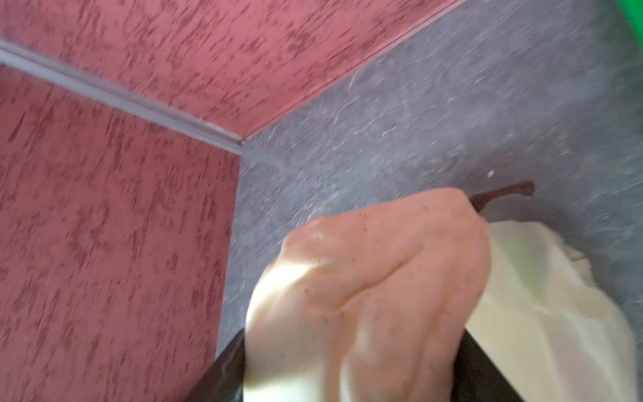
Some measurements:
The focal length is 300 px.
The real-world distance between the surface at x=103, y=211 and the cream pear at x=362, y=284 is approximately 784 millimeters.
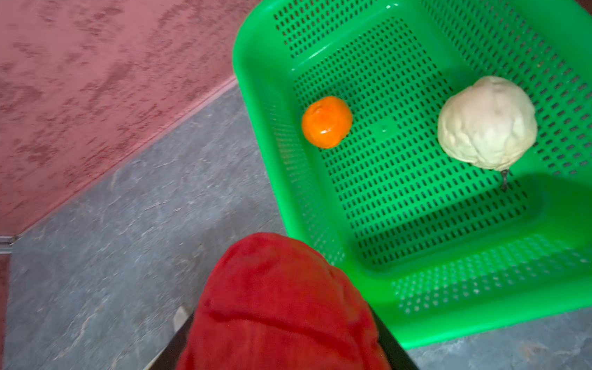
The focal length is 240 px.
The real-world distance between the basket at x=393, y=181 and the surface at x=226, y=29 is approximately 320 millimeters.
